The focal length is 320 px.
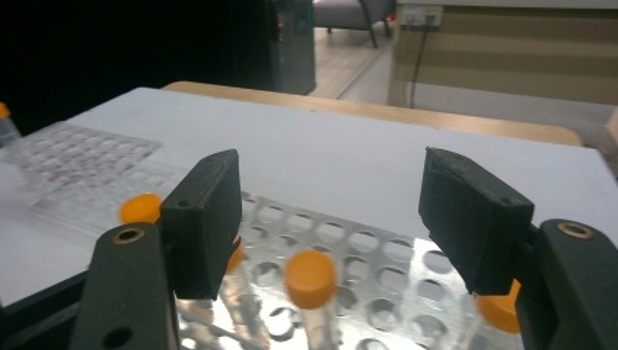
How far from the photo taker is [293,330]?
0.160 m

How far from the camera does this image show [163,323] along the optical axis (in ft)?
0.158

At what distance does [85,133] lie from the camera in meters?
0.356

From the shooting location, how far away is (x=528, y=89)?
1351 mm

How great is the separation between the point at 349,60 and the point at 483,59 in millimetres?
1862

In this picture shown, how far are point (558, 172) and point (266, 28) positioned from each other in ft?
4.729

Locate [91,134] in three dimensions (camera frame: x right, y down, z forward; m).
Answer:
(-0.244, -0.046, 0.353)

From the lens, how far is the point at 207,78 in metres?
1.598

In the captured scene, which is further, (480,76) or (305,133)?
(480,76)

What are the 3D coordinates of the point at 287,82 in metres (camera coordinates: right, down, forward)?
(-0.119, -0.550, 1.860)

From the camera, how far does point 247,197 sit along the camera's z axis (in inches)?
9.74

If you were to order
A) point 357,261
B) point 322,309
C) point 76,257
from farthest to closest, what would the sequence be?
1. point 76,257
2. point 357,261
3. point 322,309

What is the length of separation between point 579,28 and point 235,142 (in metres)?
1.425

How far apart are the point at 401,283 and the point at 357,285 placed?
0.081ft

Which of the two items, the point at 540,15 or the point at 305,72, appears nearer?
the point at 540,15

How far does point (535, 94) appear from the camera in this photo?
1.347m

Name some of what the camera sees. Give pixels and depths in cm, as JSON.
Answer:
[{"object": "orange-capped tube", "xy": [312, 280], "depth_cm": 11.8}, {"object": "metal rack", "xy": [408, 269], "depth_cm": 18.7}]

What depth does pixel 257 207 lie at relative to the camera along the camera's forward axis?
23.7 centimetres
